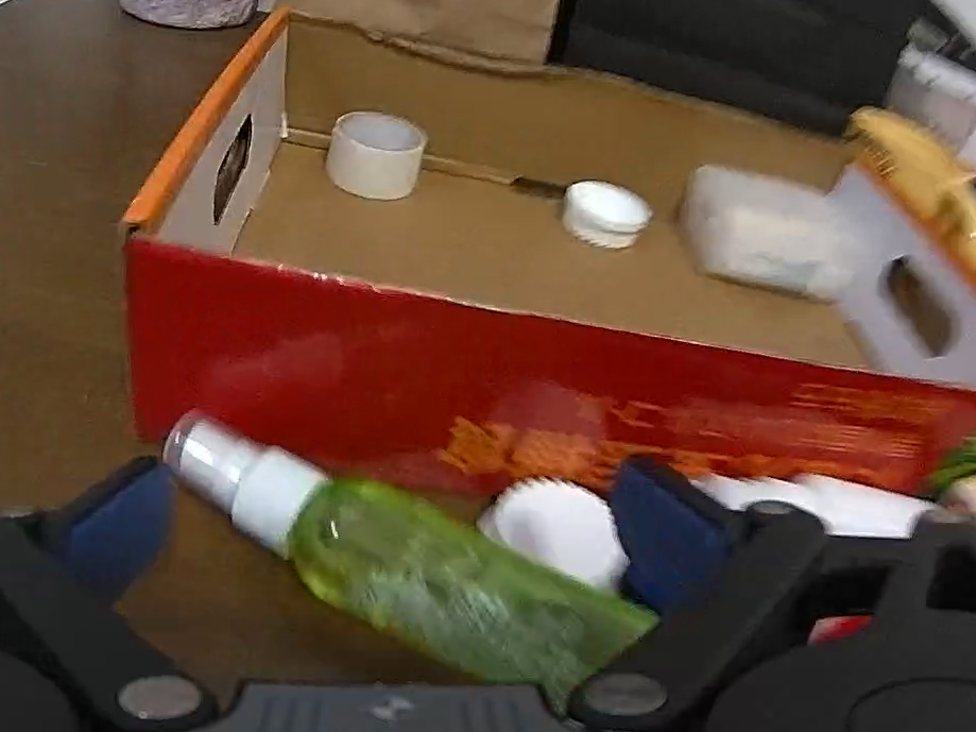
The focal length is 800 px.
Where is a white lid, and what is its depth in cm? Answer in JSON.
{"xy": [601, 214], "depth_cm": 37.9}
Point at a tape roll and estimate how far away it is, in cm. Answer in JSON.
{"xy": [376, 155], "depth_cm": 36.6}
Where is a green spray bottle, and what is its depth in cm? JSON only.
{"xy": [451, 573], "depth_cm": 17.4}
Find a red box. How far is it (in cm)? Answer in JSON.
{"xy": [506, 369], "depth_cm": 20.1}
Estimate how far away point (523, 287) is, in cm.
33.9
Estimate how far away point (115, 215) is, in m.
0.327
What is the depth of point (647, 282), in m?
0.365
